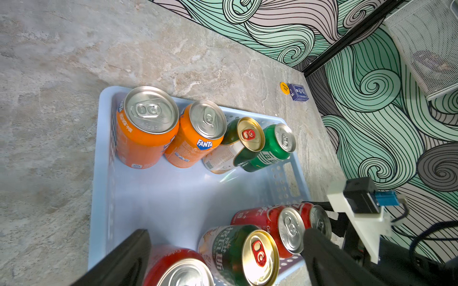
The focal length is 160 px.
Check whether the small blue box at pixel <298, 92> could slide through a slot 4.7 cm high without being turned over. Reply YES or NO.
YES
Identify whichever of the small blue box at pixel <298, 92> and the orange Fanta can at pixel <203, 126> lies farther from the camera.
small blue box
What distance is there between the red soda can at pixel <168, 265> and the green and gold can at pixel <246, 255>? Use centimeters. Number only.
8.0
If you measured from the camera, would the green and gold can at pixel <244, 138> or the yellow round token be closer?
green and gold can
